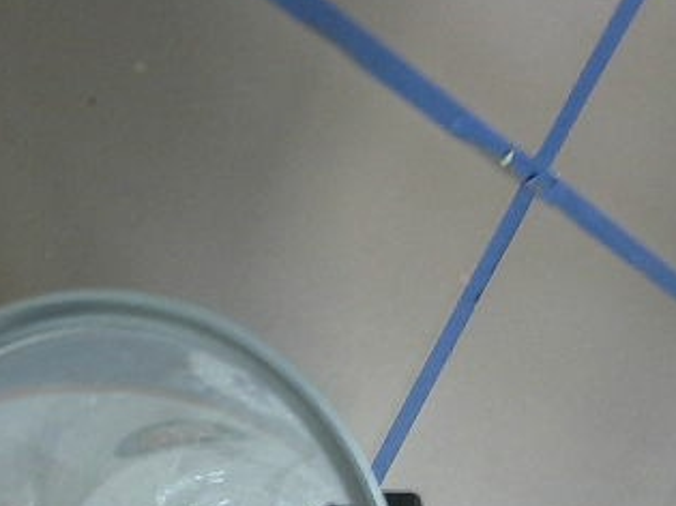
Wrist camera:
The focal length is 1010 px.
Of point (183, 256) and point (54, 316), the more remote from the camera is point (183, 256).
Along the camera's viewing axis, point (119, 318) is 18.9 cm out.
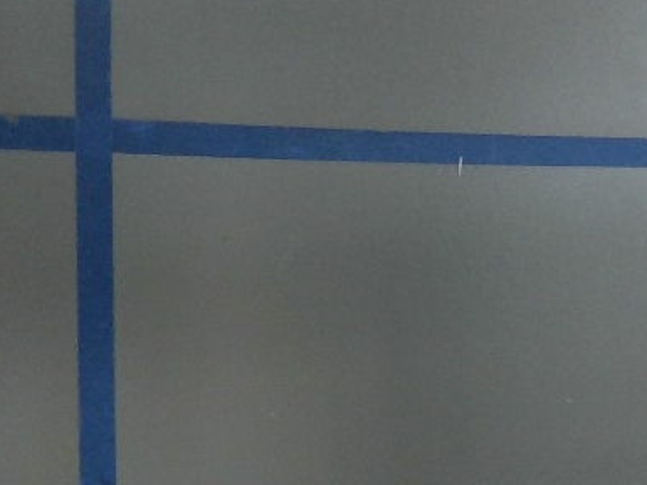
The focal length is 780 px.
Along the camera's viewing axis, point (521, 376) is 24.6 cm out.
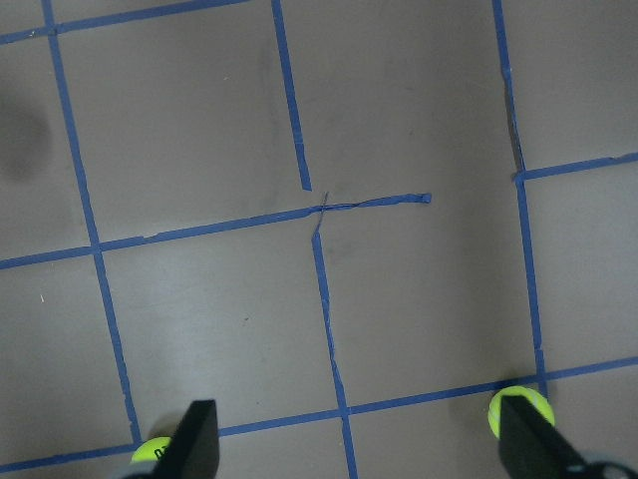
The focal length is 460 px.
Along the camera's viewing axis, point (137, 315) is 53.0 cm out.
